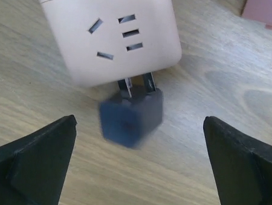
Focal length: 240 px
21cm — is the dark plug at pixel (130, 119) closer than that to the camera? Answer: yes
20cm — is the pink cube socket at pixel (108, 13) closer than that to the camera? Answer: yes
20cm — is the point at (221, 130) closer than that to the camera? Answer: yes
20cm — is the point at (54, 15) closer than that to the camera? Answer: yes
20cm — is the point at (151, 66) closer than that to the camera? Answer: yes
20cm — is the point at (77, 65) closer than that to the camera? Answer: yes
